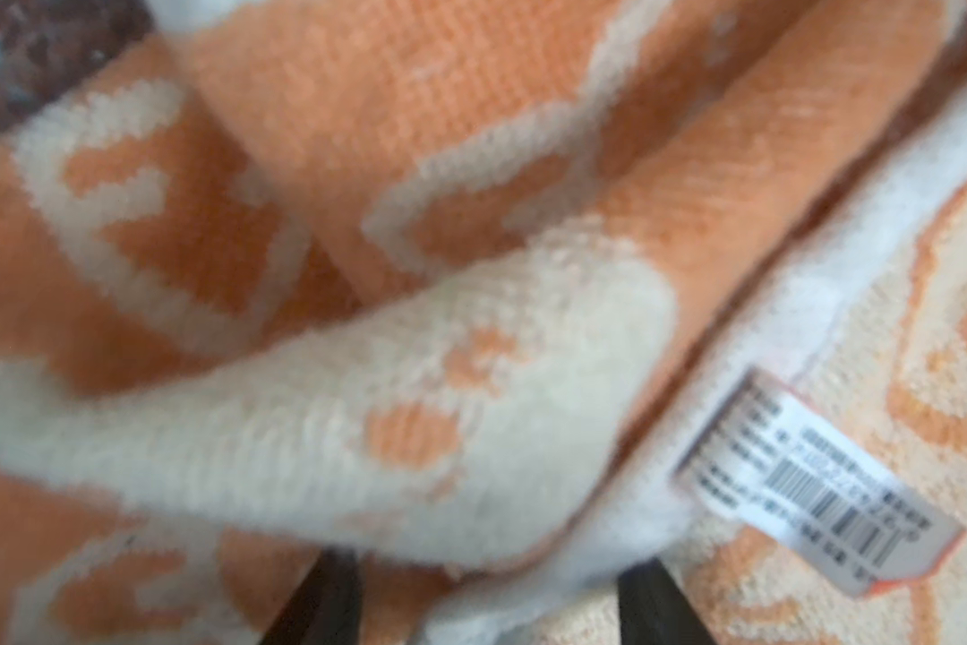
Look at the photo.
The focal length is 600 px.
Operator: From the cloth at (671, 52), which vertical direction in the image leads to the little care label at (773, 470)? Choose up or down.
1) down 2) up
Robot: 1
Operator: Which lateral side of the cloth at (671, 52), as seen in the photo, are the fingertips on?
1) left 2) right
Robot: 1
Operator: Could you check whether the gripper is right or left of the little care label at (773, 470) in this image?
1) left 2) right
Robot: 1
